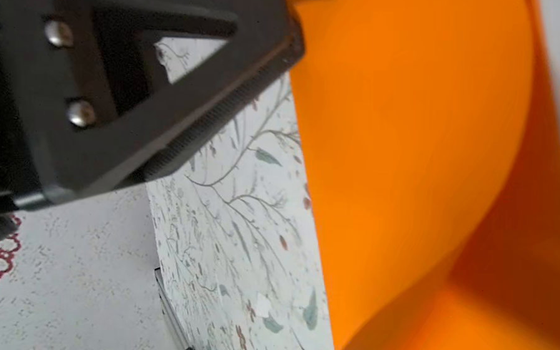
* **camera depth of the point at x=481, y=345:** 4.0 inches
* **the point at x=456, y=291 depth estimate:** 4.2 inches
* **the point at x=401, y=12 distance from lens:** 4.0 inches
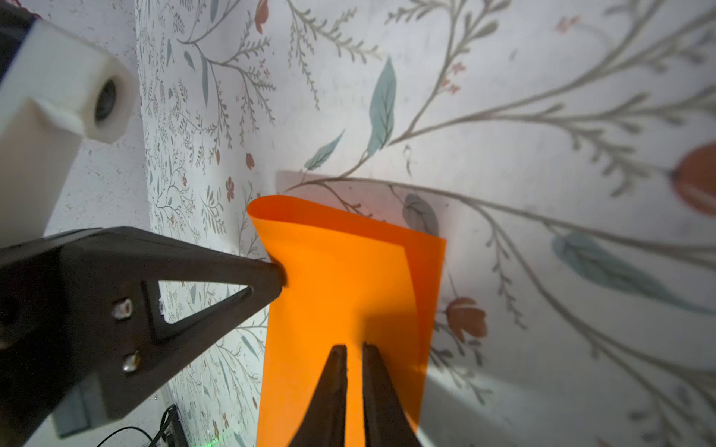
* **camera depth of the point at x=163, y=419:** 16.4 inches
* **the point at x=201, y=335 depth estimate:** 4.6 inches
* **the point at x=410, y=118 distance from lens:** 3.1 inches
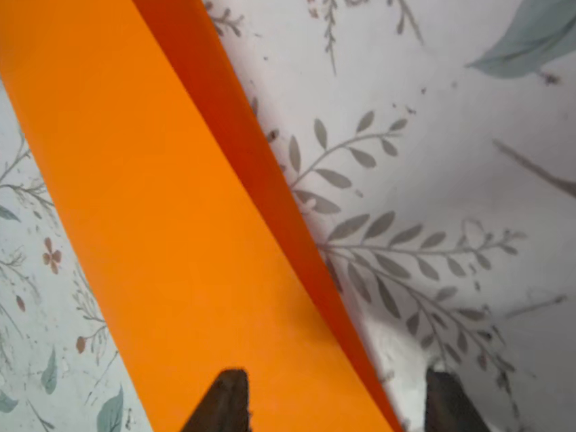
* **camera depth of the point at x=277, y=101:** 4.6 inches
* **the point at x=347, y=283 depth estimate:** 4.5 inches
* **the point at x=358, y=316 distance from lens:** 4.6 inches
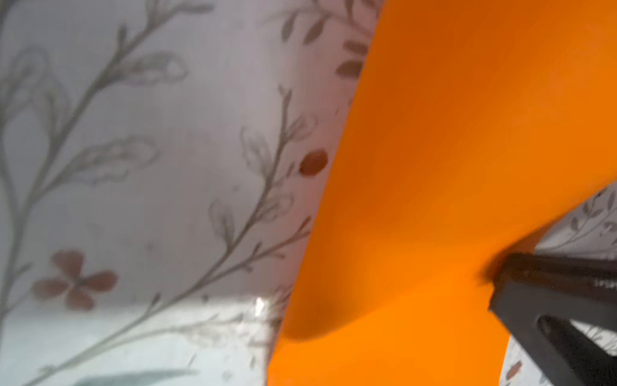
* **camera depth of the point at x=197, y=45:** 3.5 inches
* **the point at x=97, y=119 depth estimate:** 3.5 inches
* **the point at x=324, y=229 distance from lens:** 4.3 inches
